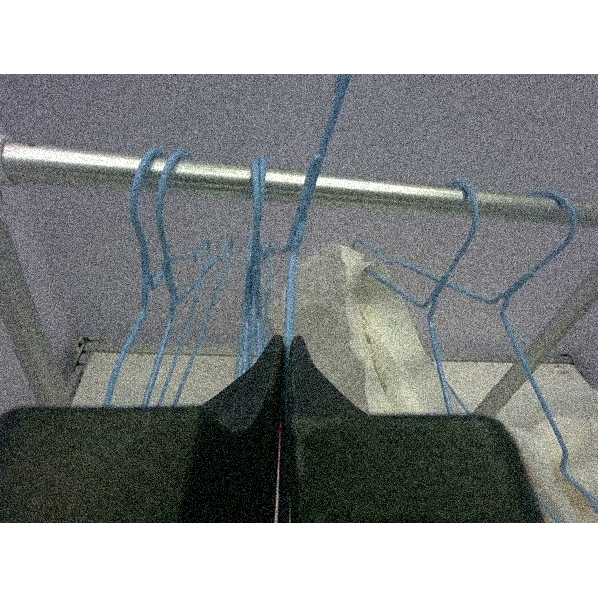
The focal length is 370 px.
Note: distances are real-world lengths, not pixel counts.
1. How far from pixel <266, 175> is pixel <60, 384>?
Around 9.7 inches
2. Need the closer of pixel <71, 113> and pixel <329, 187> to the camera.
Pixel <329, 187>
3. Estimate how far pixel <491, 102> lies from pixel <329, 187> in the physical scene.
Around 15.9 inches
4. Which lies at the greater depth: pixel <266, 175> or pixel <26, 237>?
Pixel <26, 237>
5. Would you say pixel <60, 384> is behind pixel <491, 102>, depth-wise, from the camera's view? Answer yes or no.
No
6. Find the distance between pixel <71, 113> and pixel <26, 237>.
Around 8.0 inches
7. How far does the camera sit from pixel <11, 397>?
Around 20.6 inches
